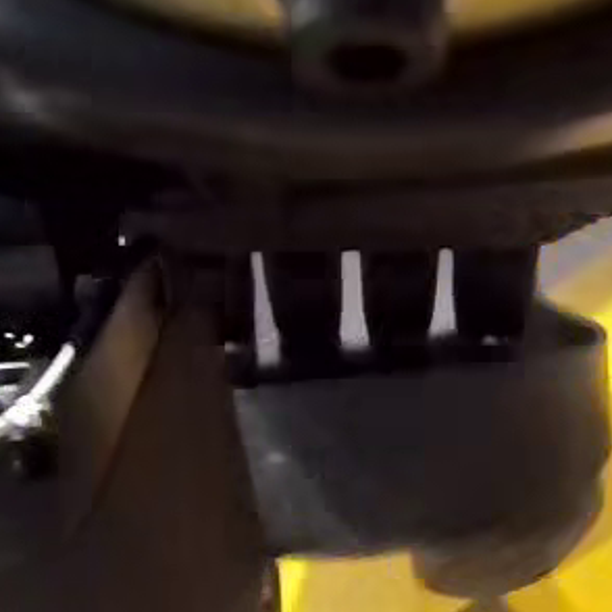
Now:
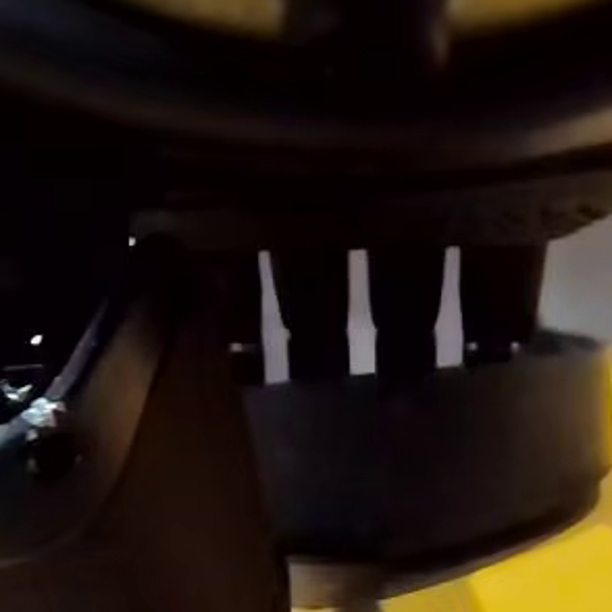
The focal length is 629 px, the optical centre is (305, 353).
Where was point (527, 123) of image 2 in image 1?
on the gripper
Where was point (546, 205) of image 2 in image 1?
on the gripper
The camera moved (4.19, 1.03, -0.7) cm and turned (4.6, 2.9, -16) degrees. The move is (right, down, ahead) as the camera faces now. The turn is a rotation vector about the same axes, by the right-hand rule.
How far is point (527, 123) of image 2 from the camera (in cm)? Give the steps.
Same point in image 1: it moves with the camera, so can't triangulate
Estimated depth ≈ 6.0 cm
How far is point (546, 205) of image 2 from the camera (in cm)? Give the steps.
Same point in image 1: it moves with the camera, so can't triangulate
Estimated depth ≈ 7.3 cm
